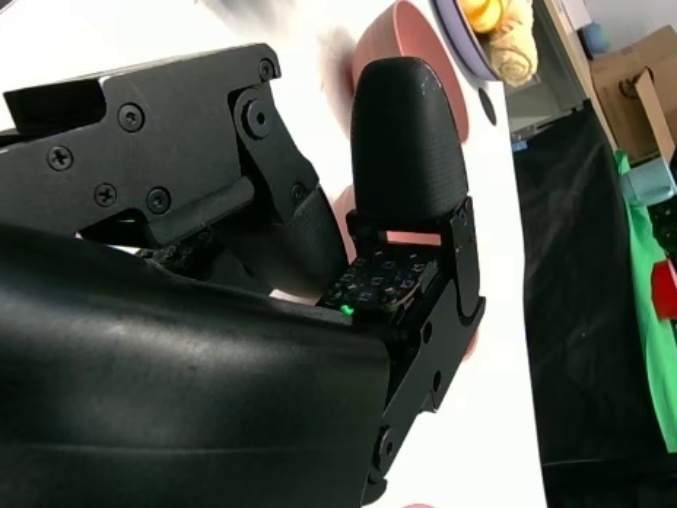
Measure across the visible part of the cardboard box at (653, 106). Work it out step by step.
True size ≈ 37.3 cm
Endpoints: (630, 45), (672, 154)
Size in pixels = √((672 − 630)² + (154 − 45)²) = 117 px
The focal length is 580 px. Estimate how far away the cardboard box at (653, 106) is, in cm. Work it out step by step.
Distance = focal length × true size ÷ size in pixels = 580 × 37.3 ÷ 117 = 184.9 cm
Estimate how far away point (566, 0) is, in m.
1.710
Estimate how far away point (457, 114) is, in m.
0.470
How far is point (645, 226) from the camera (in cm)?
103.3
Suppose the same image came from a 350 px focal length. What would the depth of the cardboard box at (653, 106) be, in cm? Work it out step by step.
Distance = focal length × true size ÷ size in pixels = 350 × 37.3 ÷ 117 = 111.6 cm
